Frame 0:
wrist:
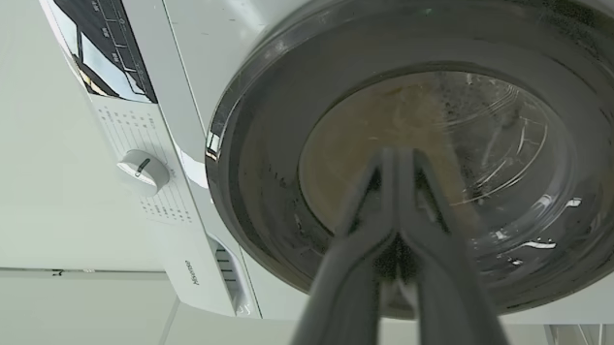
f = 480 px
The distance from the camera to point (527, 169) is 21 in.
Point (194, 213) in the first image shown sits 24 in from the camera.
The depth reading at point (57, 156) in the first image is 56 in.
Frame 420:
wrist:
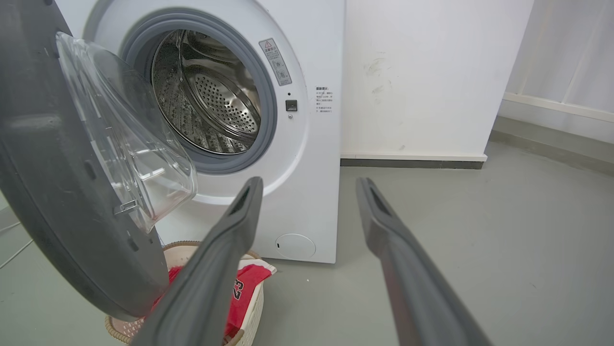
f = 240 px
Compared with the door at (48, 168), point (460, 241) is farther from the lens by 24 in.
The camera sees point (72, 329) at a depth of 23 in.
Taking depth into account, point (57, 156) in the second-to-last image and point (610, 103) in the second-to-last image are 56 in apart.
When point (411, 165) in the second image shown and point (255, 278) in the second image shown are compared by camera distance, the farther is point (411, 165) in the second image shown.
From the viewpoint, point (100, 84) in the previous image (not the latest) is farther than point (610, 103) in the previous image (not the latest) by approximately 5 in.
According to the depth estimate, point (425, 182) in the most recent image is 41 in from the camera.
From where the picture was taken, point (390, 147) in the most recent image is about 43 in away.
